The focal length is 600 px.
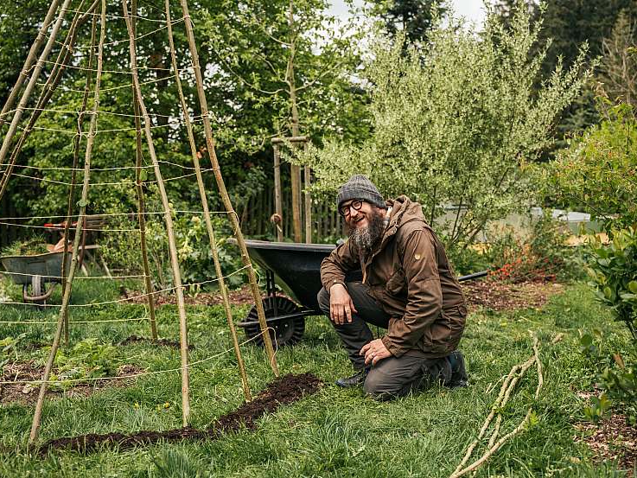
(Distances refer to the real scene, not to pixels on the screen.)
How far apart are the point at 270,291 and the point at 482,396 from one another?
2.01 meters

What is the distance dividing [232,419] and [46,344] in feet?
7.98

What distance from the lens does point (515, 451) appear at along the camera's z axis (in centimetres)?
260

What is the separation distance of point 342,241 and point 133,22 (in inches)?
77.6

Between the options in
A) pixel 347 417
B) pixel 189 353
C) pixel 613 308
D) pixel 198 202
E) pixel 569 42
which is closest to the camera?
pixel 613 308

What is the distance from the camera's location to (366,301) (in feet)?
12.6

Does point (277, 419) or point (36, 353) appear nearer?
point (277, 419)

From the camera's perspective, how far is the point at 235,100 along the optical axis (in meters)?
10.4

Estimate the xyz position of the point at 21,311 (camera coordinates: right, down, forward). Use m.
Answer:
(-2.87, 0.70, 5.91)

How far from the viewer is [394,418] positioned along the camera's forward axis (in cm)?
304

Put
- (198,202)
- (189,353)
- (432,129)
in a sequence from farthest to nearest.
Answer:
(198,202)
(432,129)
(189,353)

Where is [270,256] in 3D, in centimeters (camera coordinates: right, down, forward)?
(-33, 12, 420)

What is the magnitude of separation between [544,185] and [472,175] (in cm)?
89

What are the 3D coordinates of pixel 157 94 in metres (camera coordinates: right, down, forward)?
(-2.65, -2.38, 10.05)

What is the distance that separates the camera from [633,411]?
2.78m

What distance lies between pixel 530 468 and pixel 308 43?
24.2ft

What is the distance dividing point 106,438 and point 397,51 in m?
5.99

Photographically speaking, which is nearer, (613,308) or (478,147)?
(613,308)

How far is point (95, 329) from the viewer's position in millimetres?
5174

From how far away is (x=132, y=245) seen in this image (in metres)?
7.55

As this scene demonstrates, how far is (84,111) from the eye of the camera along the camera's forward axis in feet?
11.2

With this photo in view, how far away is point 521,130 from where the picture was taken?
7083 millimetres

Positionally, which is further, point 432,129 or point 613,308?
point 432,129
